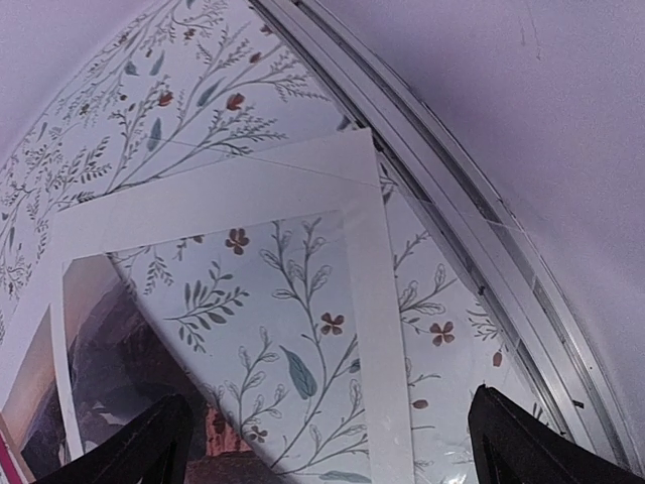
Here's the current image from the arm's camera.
Question: Along the viewing direction, how far away is the spot at x=175, y=357?
Answer: 0.21 metres

Question: Given the spot at x=24, y=255 and the spot at x=599, y=327, return the one farther from the camera.
Answer: the spot at x=24, y=255

Question: Please tell me the depth of the spot at x=309, y=34 as seen from the camera.
Answer: 0.23 metres

Question: What is the distance between the spot at x=72, y=441 and the spot at x=309, y=34, measured point to point?
Answer: 0.41 metres

Question: Next, the distance between the spot at x=599, y=327 and the spot at x=175, y=357.
Answer: 0.28 metres

Question: Tell me the distance from the viewpoint to the spot at x=101, y=18.
Answer: 0.29 metres

Question: The spot at x=512, y=159 — depth?
Answer: 0.16 metres

